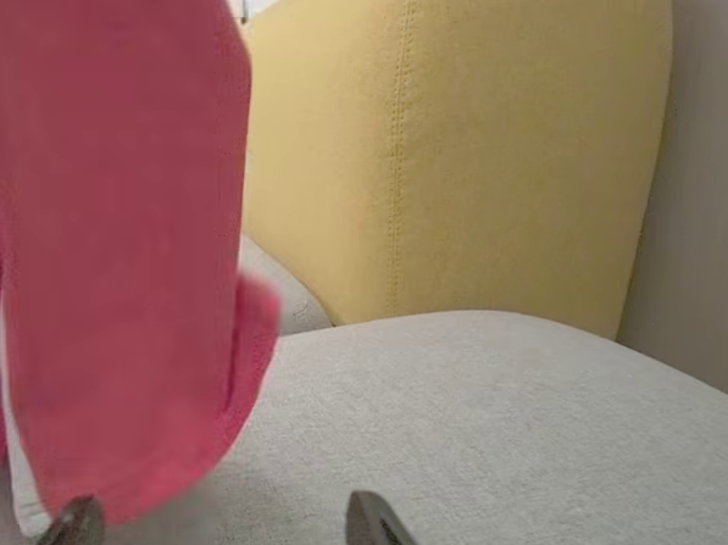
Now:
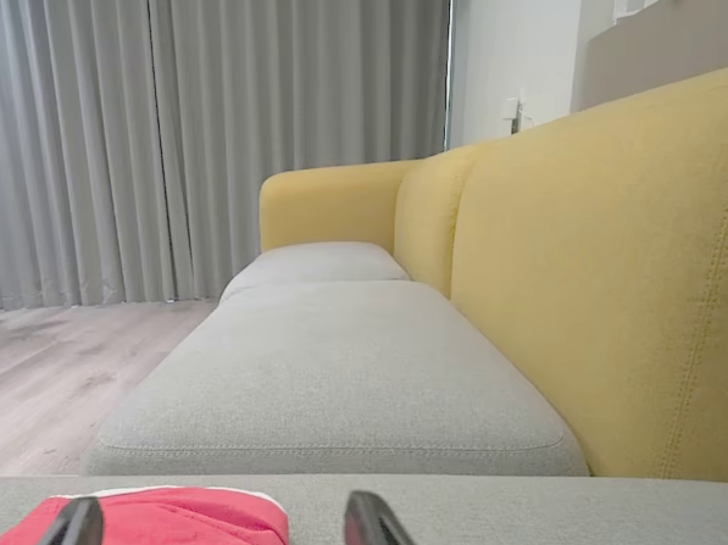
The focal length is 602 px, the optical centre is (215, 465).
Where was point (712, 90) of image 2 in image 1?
out of view
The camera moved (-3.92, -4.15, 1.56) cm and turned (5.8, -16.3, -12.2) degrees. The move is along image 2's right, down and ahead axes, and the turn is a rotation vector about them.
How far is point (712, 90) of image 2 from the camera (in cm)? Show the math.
In image 1: out of view, so can't triangulate
Estimated depth ≈ 51.6 cm
